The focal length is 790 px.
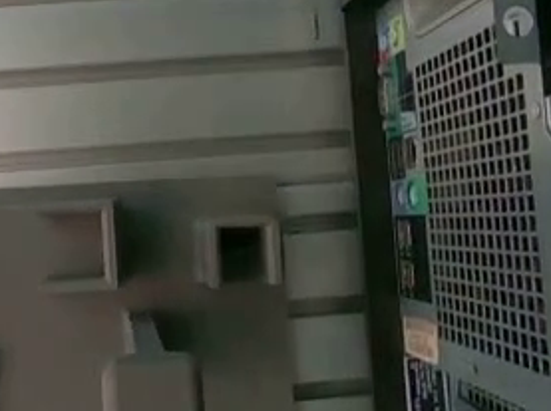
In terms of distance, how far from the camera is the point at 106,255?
32.2cm

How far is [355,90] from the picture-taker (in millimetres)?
370

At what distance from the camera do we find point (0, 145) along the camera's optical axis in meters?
0.36

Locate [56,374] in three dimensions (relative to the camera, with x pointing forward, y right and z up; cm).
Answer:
(35.4, -10.1, -7.8)

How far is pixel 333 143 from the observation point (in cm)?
38.6

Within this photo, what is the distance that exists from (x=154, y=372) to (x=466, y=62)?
0.510 ft

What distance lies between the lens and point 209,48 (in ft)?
1.23

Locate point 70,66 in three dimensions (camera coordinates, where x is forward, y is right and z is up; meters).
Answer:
(0.364, -0.097, 0.066)

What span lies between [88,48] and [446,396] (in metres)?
0.23

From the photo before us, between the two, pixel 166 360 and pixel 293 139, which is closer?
pixel 166 360

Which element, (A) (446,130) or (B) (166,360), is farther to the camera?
(A) (446,130)

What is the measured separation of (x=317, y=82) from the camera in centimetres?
38.5

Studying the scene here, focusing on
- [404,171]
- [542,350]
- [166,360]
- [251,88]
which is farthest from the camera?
[251,88]

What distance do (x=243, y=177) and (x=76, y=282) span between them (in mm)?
96

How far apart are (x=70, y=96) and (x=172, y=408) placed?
188mm

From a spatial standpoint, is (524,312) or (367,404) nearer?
(524,312)

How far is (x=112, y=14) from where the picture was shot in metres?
0.37

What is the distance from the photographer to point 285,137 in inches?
15.04

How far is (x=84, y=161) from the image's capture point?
1.195 feet

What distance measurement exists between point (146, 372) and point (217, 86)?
18.4 cm

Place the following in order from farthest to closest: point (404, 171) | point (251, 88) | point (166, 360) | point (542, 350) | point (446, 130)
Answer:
point (251, 88)
point (404, 171)
point (446, 130)
point (542, 350)
point (166, 360)

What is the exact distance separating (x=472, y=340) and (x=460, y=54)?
0.339 ft

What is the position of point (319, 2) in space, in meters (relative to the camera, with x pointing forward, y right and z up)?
(0.386, 0.020, 0.098)
